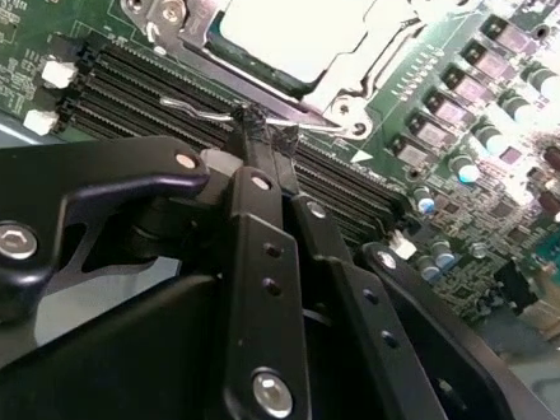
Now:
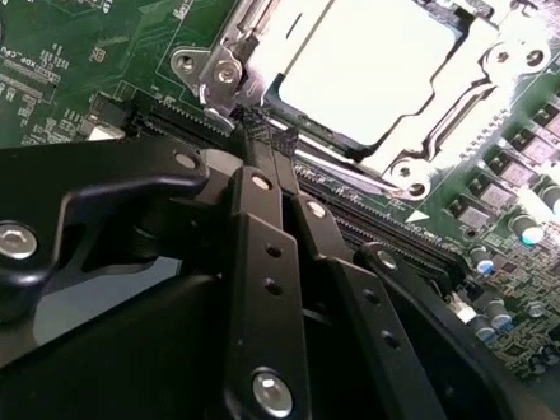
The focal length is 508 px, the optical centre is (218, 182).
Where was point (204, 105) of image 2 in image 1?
[152, 43]
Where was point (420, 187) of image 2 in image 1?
[362, 127]
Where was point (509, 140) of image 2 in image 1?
[444, 79]
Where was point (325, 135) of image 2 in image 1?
[268, 74]
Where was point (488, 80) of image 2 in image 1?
[418, 19]
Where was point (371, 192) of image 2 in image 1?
[315, 132]
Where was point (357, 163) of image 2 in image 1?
[299, 101]
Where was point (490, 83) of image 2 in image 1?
[421, 22]
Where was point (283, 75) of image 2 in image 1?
[223, 13]
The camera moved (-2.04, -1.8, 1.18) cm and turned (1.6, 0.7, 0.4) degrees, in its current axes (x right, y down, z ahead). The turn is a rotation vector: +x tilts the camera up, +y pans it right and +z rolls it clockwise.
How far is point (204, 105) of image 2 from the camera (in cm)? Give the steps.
Same point in image 1: (152, 43)
Lens distortion: small
Without the rotation = (152, 43) rotated by (-1.6, -0.7, -0.4) degrees = (145, 58)
Parallax in x = 145 − 204 = -59 px
Pixels from centre = 145 − 218 = -73 px
Depth = (focal length × move right − pixels from centre × move ahead) / parallax = (508 × (-2.04) − (-73) × 1.18) / (-59) = (-1036.32 − (-86.14)) / (-59) = -950.18 / (-59) = 16.1 cm
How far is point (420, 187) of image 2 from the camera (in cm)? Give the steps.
Same point in image 1: (362, 127)
Lens distortion: small
Without the rotation = (362, 127) rotated by (-1.6, -0.7, -0.4) degrees = (355, 140)
Parallax in x = 355 − 420 = -65 px
Pixels from centre = 355 − 218 = 137 px
Depth = (focal length × move right − pixels from centre × move ahead) / parallax = (508 × (-2.04) − 137 × 1.18) / (-65) = (-1036.32 − 161.66) / (-65) = -1197.98 / (-65) = 18.4 cm
